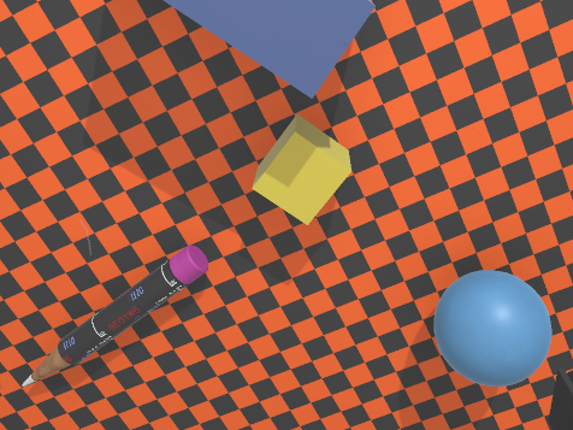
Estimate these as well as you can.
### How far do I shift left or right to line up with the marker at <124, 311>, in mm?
92 millimetres left.

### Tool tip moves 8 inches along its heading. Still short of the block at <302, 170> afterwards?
No.

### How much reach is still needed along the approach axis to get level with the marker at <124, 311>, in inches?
Around 6.7 inches.

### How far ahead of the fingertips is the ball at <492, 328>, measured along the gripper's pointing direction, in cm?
Around 13.6 centimetres.

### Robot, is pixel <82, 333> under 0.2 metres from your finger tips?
No.

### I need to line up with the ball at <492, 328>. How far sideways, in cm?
9.0 centimetres right.

